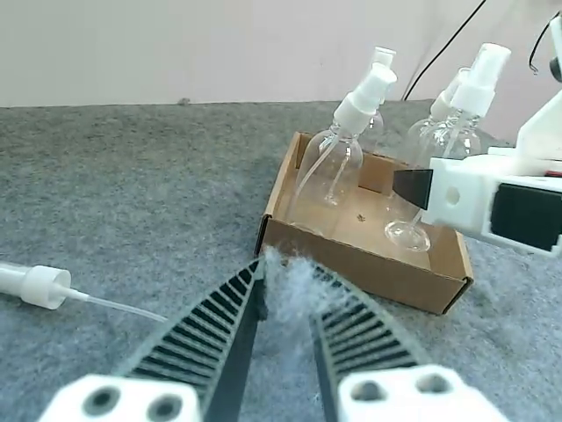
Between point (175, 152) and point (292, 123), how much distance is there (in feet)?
0.589

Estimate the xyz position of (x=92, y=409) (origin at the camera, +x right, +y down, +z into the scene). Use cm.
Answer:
(-3.4, 3.6, 7.3)

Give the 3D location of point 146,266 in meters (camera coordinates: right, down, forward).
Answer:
(-0.092, 0.039, 0.272)

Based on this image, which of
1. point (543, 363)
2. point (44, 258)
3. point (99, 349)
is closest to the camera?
point (99, 349)

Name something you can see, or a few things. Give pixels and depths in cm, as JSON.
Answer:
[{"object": "cardboard box", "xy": [368, 259], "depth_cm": 27.9}]

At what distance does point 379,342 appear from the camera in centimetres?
9.4

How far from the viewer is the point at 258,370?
0.231m

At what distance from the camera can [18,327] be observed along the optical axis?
0.216 metres

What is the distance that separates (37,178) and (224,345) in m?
0.289

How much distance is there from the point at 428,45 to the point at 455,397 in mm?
665

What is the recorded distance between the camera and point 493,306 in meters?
0.320

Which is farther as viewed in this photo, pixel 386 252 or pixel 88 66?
pixel 88 66

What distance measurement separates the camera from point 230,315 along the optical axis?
107 millimetres

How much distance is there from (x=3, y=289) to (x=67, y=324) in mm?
41

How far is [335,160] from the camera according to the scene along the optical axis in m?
0.273

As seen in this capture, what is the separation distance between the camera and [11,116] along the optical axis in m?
0.375

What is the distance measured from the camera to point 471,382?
0.849ft

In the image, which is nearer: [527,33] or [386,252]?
[386,252]
